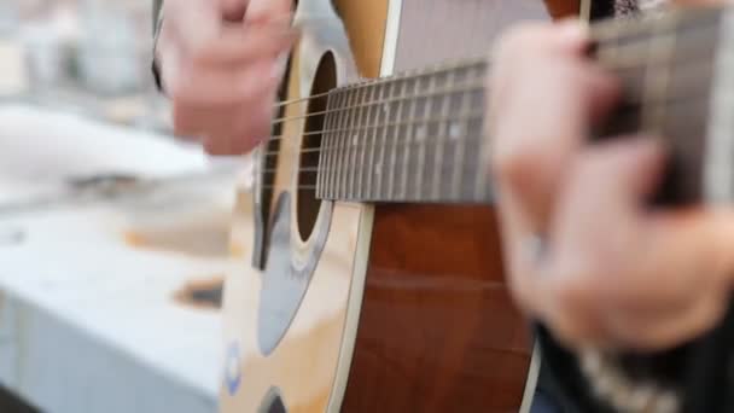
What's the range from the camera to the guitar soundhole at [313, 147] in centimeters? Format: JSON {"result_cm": 68.7}
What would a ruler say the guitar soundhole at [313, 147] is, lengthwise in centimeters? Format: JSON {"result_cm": 10.0}
